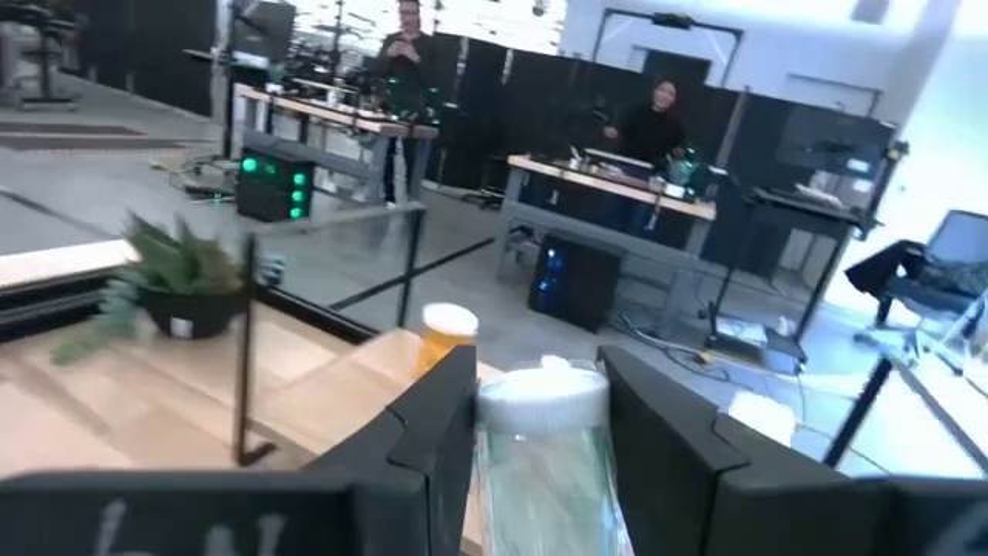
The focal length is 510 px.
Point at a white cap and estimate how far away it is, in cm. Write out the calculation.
Pixel: (448, 317)
Edges: (423, 319), (477, 319)
Size in pixels = 477 - 423 = 54 px
Actual size ~ 4.6 cm
Distance = focal length * actual size / size in pixels = 510 * 4.6 / 54 = 43.4 cm
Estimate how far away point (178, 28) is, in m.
4.37
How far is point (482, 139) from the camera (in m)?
4.44
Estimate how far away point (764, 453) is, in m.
0.06
